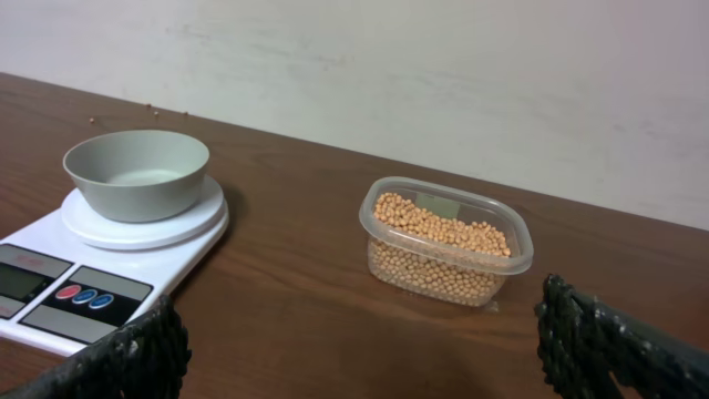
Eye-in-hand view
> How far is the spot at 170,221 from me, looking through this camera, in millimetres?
330
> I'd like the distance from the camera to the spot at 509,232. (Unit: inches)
14.3
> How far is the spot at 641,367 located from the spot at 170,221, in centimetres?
34.5
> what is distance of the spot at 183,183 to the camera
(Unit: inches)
12.5
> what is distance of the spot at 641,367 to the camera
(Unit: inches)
2.4
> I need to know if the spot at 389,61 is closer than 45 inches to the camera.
yes
